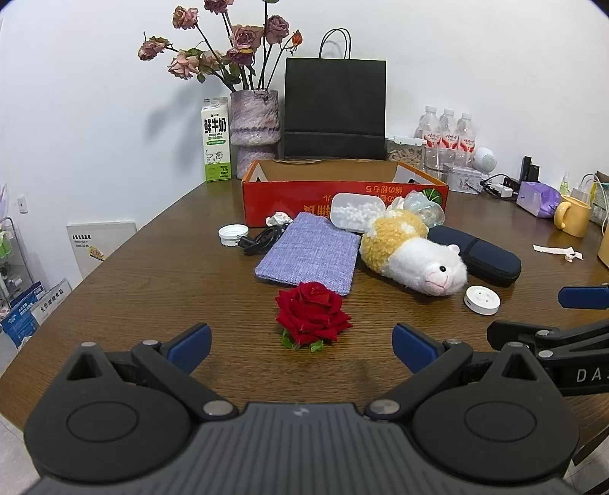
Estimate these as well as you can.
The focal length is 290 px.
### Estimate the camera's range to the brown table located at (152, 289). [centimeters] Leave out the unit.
27.9

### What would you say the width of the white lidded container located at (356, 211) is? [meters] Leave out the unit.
0.061

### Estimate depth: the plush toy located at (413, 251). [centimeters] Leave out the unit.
26.3

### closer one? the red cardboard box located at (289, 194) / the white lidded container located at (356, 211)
white lidded container

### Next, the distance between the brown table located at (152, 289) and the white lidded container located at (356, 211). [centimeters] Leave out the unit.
24.8

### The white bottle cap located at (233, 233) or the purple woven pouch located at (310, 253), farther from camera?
white bottle cap

